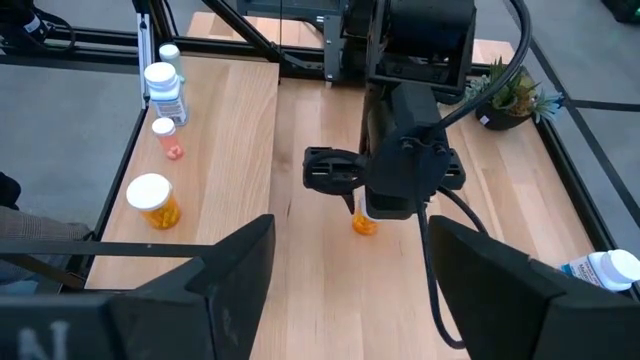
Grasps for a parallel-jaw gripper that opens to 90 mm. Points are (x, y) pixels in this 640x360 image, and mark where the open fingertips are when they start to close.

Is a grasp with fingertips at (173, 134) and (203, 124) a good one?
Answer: No

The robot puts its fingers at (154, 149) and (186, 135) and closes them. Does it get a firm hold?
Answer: Yes

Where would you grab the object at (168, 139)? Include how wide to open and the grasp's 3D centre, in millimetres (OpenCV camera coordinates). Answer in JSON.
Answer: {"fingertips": [[144, 142], [194, 139]], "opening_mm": 64, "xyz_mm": [-203, -46, 431]}

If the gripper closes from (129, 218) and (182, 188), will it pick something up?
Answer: Yes

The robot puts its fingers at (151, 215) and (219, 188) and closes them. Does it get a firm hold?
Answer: No

